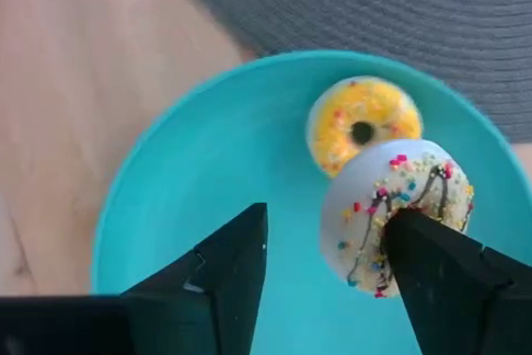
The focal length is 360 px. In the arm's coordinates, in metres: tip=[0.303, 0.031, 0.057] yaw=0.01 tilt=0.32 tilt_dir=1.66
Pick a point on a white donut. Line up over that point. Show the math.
White donut: at (373, 203)
Where the gripper would land: (334, 221)
Offset right in the image ≈ 0.008 m
Offset up in the image ≈ 0.009 m
Image right, in the arm's axes = (cos(yaw), sin(yaw)) = (cos(0.01), sin(0.01)) = (1.000, 0.010)
Image up, in the arm's axes = (-sin(yaw), cos(yaw)) = (-0.010, 1.000)
Move = offset right × image right + offset up × image up = 0.008 × (1.000, 0.010) + 0.009 × (-0.010, 1.000) = (0.008, 0.009) m
Goal = tip + move = (0.303, 0.031) + (0.008, 0.009) = (0.311, 0.040) m
Length of the move = √(0.008² + 0.009²) = 0.012 m
Lined up before the move (within 0.02 m)? 0.012 < 0.02, so yes
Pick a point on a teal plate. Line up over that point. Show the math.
Teal plate: at (204, 174)
Where the gripper would land: (334, 221)
Offset right in the image ≈ -0.057 m
Offset up in the image ≈ 0.010 m
Image right, in the arm's axes = (cos(yaw), sin(yaw)) = (cos(0.01), sin(0.01)) = (1.000, 0.010)
Image up, in the arm's axes = (-sin(yaw), cos(yaw)) = (-0.010, 1.000)
Move = offset right × image right + offset up × image up = -0.057 × (1.000, 0.010) + 0.010 × (-0.010, 1.000) = (-0.057, 0.009) m
Goal = tip + move = (0.303, 0.031) + (-0.057, 0.009) = (0.246, 0.040) m
Length of the move = √((-0.057)² + 0.009²) = 0.058 m
Lined up before the move (within 0.02 m)? 0.058 ≥ 0.02, so no
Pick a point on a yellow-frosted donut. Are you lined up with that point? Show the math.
Yellow-frosted donut: at (362, 125)
Where the gripper would land: (334, 221)
Offset right in the image ≈ 0.014 m
Offset up in the image ≈ 0.032 m
Image right, in the arm's axes = (cos(yaw), sin(yaw)) = (cos(0.01), sin(0.01)) = (1.000, 0.010)
Image up, in the arm's axes = (-sin(yaw), cos(yaw)) = (-0.010, 1.000)
Move = offset right × image right + offset up × image up = 0.014 × (1.000, 0.010) + 0.032 × (-0.010, 1.000) = (0.014, 0.032) m
Goal = tip + move = (0.303, 0.031) + (0.014, 0.032) = (0.317, 0.063) m
Length of the move = √(0.014² + 0.032²) = 0.035 m
Lined up (within 0.02 m)? 0.035 ≥ 0.02, so no
